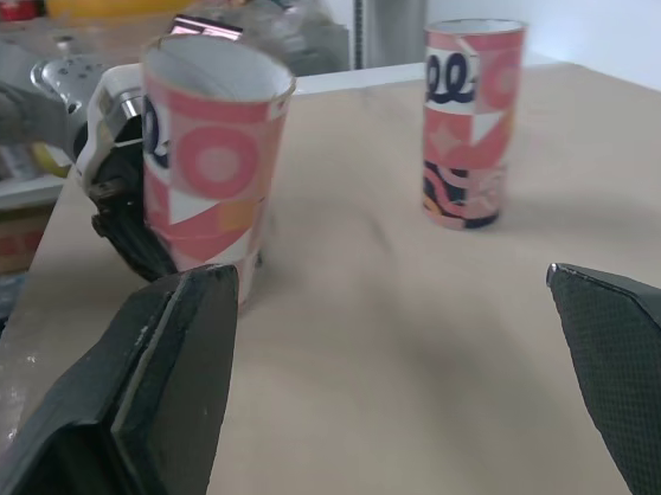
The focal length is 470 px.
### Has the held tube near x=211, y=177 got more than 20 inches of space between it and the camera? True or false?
False

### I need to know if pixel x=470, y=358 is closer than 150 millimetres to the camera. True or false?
False

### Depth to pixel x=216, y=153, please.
Maybe 21.6 centimetres.

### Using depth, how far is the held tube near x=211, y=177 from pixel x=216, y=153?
About 1.3 centimetres, straight-line.

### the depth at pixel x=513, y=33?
Depth: 29.0 centimetres.

